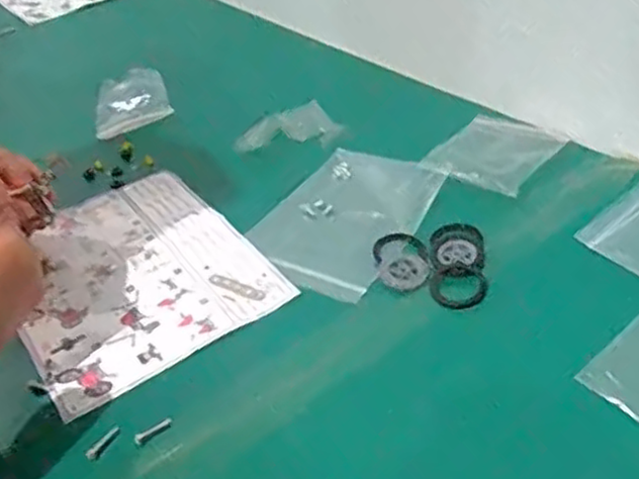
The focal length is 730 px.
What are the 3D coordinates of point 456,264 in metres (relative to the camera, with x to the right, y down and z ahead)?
(0.096, 0.017, 0.510)

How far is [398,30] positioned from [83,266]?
68.6cm

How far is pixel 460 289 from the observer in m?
0.50

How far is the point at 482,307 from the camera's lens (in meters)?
0.48

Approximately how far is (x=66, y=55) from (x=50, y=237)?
22.69 inches

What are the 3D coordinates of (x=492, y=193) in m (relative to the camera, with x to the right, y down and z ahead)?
(0.133, -0.035, 0.554)

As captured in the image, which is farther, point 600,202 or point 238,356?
point 600,202

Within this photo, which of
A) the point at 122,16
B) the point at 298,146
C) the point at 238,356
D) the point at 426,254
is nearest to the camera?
the point at 238,356

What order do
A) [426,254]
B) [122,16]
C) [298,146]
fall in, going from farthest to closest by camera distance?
[122,16], [298,146], [426,254]

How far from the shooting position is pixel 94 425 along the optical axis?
1.453 ft

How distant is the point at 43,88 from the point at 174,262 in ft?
2.29

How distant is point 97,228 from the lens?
1.974 ft

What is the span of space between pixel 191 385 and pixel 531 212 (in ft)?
0.90

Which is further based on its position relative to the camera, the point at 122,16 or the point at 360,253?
the point at 122,16

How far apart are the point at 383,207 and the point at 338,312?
0.12m

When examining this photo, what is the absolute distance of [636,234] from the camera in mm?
505

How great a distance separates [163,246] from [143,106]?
9.63 inches

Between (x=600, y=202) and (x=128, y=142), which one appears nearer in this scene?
(x=600, y=202)

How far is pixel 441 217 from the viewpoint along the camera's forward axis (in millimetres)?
551

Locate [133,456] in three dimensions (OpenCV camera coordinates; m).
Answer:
(-0.104, 0.122, 0.421)

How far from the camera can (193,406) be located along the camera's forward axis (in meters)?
0.44

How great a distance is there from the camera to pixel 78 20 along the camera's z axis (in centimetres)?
104.9

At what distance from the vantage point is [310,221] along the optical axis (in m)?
0.58
